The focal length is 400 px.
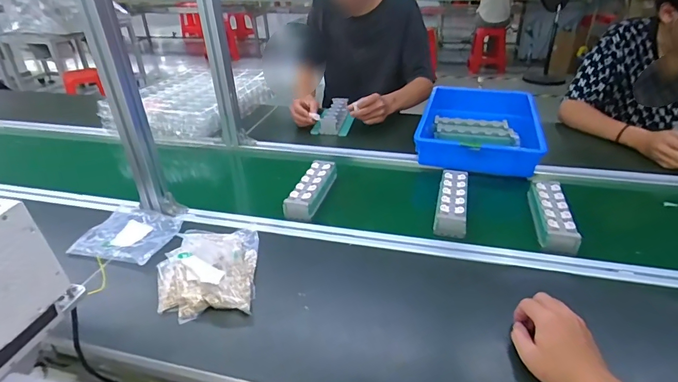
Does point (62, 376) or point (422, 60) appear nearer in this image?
point (62, 376)

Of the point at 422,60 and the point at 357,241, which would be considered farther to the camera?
the point at 422,60

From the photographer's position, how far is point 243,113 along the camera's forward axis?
4.565ft

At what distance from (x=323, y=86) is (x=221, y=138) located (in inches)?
24.60

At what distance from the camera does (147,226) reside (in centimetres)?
80.4

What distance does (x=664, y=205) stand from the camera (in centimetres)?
90.6

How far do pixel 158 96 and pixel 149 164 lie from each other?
66.6 centimetres

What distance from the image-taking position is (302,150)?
116.2cm

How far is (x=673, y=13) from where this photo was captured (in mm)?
1346

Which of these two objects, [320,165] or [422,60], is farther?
[422,60]

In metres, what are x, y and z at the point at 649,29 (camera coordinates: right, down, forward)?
(1.092, -0.567, 1.413)

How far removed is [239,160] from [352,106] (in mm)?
373

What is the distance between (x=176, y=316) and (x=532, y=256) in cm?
59.7

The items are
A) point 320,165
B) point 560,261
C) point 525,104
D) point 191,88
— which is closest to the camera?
point 560,261

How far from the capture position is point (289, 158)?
1146 mm

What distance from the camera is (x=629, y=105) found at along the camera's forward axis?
4.660 feet

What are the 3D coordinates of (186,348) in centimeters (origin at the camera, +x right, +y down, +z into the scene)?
(-22.0, 22.7, 57.8)

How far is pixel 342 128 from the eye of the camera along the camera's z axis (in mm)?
1255

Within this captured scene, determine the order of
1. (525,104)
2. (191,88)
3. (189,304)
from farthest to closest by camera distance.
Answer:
(191,88)
(525,104)
(189,304)

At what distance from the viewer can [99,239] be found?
0.77 meters

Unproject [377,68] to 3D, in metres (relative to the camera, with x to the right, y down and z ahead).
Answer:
(0.150, -0.477, 1.571)

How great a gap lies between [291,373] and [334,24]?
4.387ft

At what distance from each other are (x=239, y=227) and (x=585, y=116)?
1085mm
